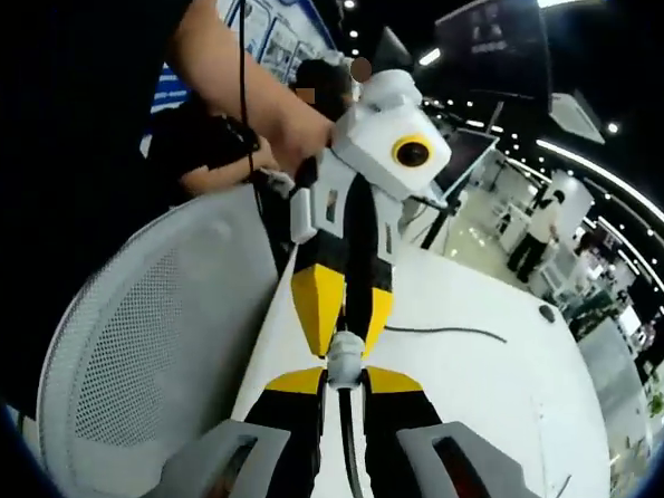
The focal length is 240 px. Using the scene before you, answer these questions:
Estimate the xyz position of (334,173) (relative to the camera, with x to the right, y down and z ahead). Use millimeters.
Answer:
(1, -49, 149)

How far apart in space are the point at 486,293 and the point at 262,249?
0.610 metres

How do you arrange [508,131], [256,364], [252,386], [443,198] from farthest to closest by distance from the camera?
[508,131]
[443,198]
[256,364]
[252,386]

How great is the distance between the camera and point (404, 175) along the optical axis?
152mm

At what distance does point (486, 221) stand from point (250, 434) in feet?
16.118

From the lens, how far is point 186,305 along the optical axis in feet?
0.718

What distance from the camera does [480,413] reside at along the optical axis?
0.265 metres

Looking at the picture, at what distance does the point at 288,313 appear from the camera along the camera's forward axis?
34.0cm

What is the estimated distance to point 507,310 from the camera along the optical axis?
540 mm

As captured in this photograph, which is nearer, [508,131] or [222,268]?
[222,268]

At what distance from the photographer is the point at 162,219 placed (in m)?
0.191

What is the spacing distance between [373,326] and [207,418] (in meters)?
0.231

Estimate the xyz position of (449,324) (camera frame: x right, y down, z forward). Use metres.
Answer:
(0.241, 0.154, 0.427)

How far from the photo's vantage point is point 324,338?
0.118 meters

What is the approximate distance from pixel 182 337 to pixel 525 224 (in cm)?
417.9

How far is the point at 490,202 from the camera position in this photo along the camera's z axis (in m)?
4.146

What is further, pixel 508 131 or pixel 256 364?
pixel 508 131
